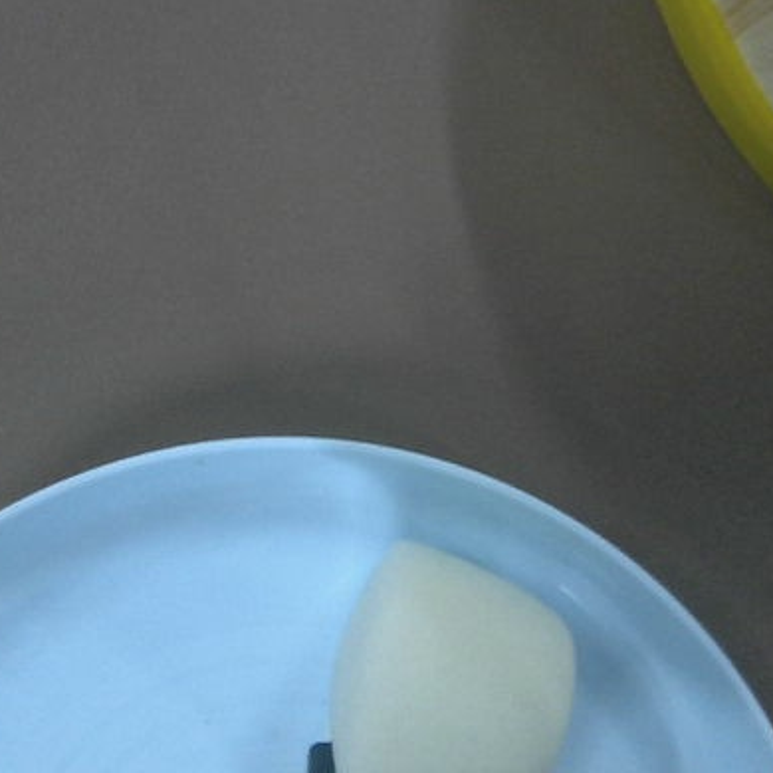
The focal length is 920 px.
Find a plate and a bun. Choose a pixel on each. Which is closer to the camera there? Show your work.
Plate: at (115, 613), depth: about 16.4 cm
Bun: at (454, 662), depth: about 13.3 cm
Compare the depths: 13.3 < 16.4
Closer to the camera: bun
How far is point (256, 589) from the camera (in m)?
0.165
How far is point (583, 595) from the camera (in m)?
0.157
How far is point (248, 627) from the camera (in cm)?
16.5
